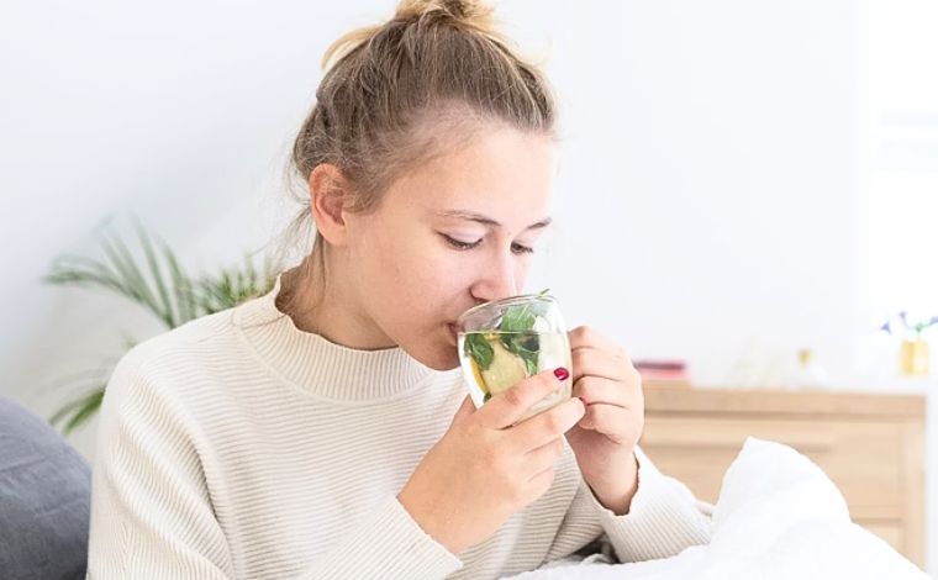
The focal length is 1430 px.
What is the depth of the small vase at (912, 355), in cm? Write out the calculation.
Edge pixels: (914, 338), (914, 377)
Physical size ≈ 12.0 cm
Size in pixels = 377 − 338 = 39 px
Depth = focal length × physical size ÷ size in pixels = 1430 × 12.0 ÷ 39 = 440.0 cm
